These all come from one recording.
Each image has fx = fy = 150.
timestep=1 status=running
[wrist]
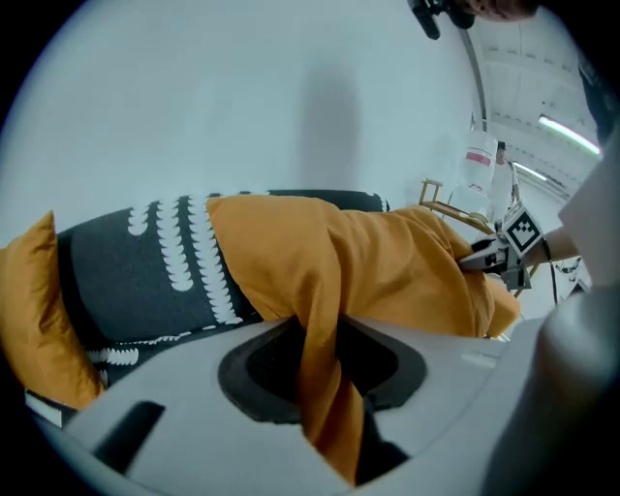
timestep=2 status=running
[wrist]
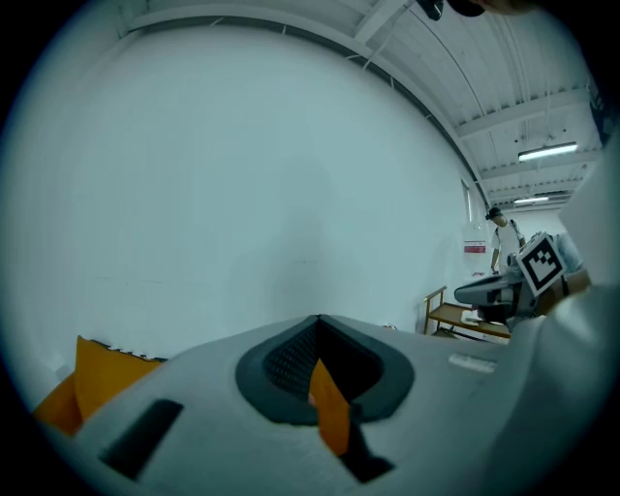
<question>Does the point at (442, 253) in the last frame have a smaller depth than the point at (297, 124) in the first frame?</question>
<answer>No.</answer>
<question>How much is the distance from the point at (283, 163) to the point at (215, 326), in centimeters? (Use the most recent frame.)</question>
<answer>About 62.0 cm.</answer>
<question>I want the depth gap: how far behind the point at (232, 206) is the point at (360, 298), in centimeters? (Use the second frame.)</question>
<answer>About 20.1 cm.</answer>
